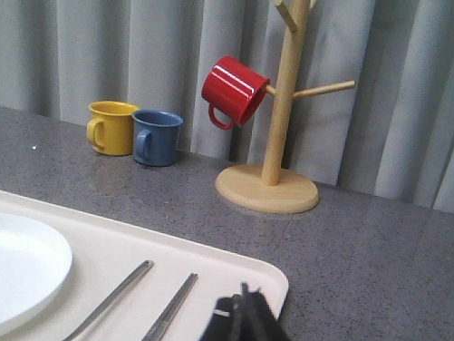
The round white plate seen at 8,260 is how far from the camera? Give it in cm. 40.2 cm
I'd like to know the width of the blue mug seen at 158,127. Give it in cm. 6.5 cm
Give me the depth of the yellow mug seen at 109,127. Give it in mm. 665 mm
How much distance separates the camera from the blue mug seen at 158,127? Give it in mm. 632 mm
